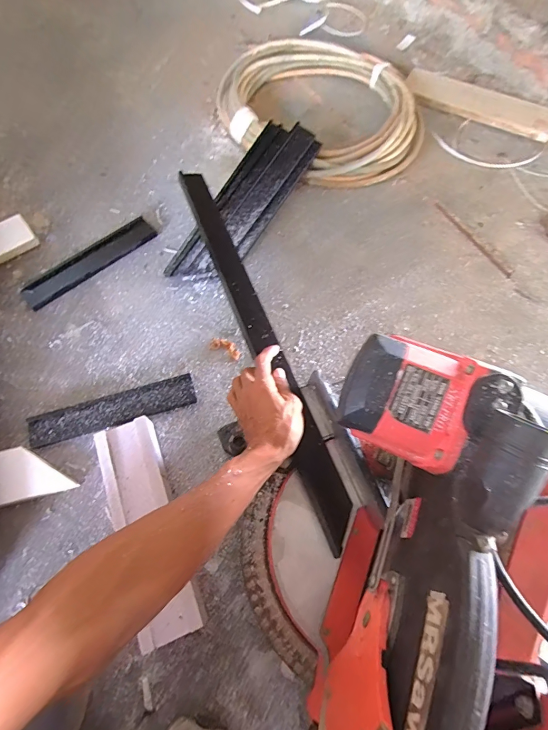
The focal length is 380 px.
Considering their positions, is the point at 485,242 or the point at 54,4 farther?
the point at 54,4

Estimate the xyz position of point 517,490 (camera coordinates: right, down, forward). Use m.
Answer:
(0.162, 0.084, 0.252)

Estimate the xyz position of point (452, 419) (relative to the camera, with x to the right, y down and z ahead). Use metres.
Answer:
(0.148, 0.045, 0.313)

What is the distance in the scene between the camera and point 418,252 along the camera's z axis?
719mm

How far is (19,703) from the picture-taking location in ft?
0.758

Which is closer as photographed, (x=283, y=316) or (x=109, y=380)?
(x=109, y=380)

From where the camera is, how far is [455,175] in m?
0.803

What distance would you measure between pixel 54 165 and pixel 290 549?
0.818 meters

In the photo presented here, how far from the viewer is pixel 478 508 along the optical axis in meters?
0.260

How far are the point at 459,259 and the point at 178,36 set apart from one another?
85.6 cm

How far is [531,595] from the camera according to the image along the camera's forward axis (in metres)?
0.310

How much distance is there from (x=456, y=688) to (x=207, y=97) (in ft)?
3.358

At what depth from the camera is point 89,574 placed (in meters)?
0.300

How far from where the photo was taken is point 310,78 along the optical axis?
875 millimetres

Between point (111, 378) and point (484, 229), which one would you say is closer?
point (111, 378)

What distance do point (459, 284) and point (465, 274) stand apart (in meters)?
0.026

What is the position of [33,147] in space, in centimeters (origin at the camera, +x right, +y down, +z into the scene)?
(-48.1, -43.4, 75.5)

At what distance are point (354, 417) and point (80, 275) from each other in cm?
56.0

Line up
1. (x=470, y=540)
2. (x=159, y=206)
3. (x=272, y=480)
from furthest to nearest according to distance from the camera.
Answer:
(x=159, y=206) → (x=272, y=480) → (x=470, y=540)

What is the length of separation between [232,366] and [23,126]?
66.5cm

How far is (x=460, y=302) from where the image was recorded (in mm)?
686

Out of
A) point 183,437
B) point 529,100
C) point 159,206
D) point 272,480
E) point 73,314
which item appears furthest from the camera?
point 529,100

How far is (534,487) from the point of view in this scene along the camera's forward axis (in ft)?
0.835
